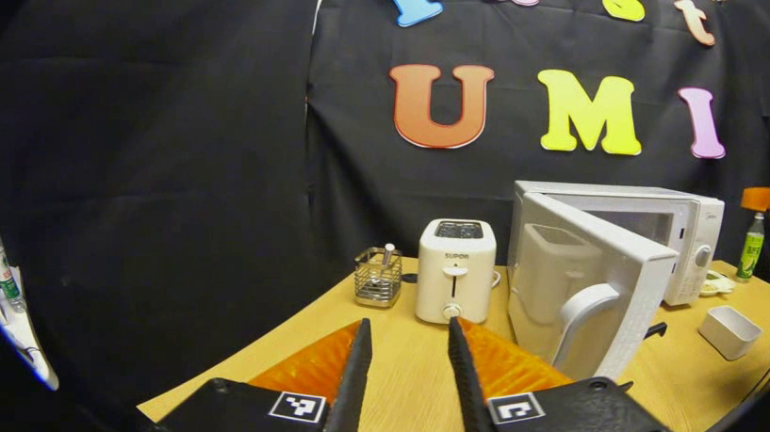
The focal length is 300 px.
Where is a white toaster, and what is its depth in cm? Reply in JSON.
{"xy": [457, 246], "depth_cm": 44.4}
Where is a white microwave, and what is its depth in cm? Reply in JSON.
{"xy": [675, 217], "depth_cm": 38.7}
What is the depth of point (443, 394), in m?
0.280
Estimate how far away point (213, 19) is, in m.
0.551
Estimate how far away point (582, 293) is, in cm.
17.1
